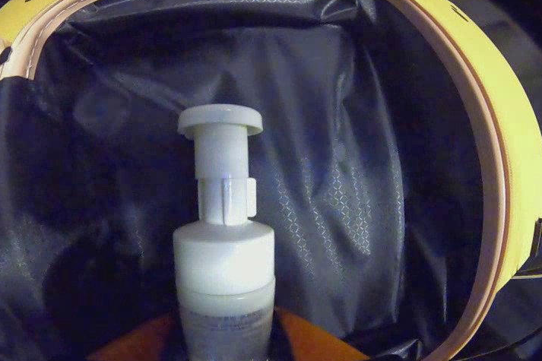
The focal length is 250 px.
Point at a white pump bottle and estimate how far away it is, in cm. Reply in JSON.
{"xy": [223, 248], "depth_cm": 8.6}
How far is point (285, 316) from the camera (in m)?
0.114
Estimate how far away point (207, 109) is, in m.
0.087
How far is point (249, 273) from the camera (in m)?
0.089
